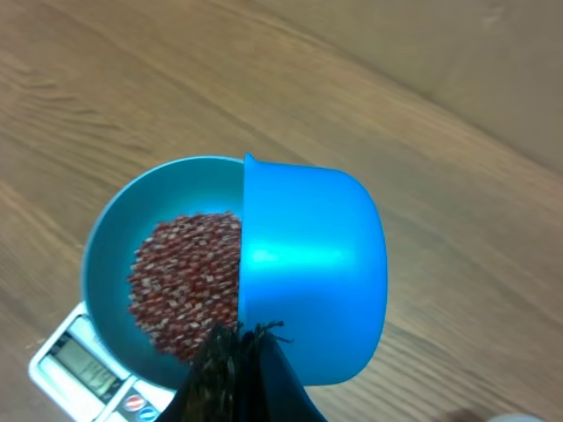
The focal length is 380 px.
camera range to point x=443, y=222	41 centimetres
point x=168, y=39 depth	47 centimetres
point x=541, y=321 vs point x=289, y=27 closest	point x=541, y=321
